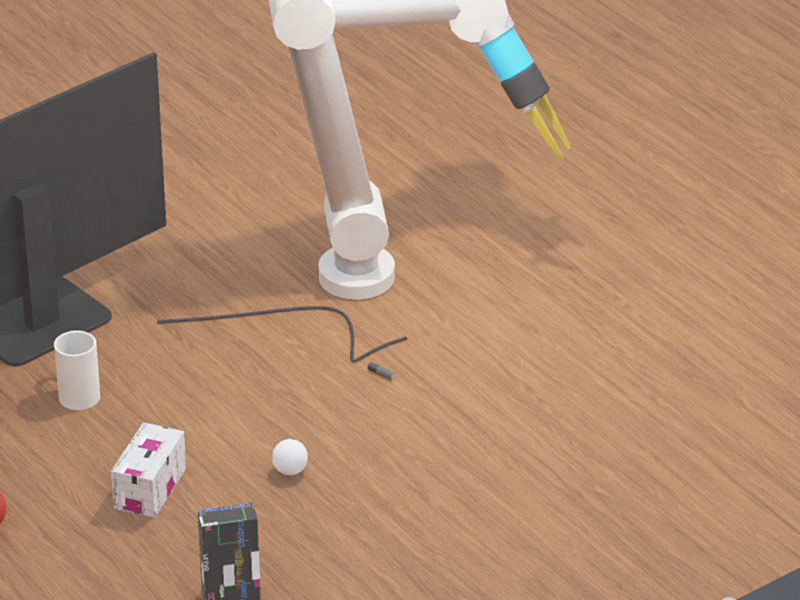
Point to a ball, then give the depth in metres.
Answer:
(289, 457), 4.727 metres

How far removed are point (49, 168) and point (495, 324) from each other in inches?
31.65

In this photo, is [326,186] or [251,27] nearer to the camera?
[326,186]

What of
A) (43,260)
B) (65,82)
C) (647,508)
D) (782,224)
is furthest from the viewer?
(65,82)

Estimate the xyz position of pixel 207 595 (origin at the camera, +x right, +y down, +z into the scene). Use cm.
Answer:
(-29.1, 44.6, 449.2)

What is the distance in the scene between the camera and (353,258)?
5.108 metres

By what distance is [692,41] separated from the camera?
585.2cm

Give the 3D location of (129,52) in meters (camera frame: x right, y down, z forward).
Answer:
(-0.529, -0.484, 5.820)

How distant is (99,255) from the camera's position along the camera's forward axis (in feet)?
16.814

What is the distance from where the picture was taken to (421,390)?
4.943 metres

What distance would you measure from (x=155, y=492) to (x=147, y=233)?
67.4 centimetres

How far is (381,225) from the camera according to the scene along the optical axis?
5.075 m

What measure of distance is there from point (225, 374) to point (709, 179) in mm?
1042

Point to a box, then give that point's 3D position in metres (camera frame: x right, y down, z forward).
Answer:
(229, 553), at (-0.255, 0.380, 4.453)

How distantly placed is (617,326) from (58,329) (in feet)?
3.130

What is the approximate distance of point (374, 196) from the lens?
511.6 cm

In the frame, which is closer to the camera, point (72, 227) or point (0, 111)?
point (72, 227)

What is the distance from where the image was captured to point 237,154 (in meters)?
5.524

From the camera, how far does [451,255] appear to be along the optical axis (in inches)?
207.07
